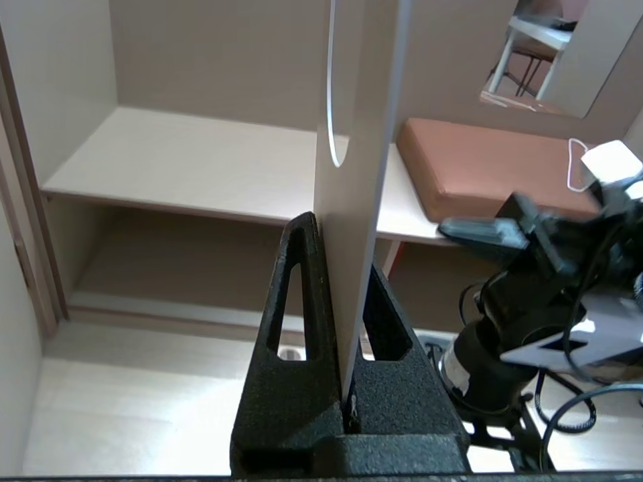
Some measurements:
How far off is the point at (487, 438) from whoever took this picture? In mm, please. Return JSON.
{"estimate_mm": 494}
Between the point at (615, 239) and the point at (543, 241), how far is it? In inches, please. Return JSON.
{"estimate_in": 2.1}
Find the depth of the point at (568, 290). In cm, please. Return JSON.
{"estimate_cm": 38.1}
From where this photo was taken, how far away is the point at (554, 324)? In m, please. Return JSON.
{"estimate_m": 0.402}
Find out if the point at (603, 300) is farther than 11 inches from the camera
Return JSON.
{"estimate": true}
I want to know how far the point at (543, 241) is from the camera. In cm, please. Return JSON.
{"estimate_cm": 37.6}
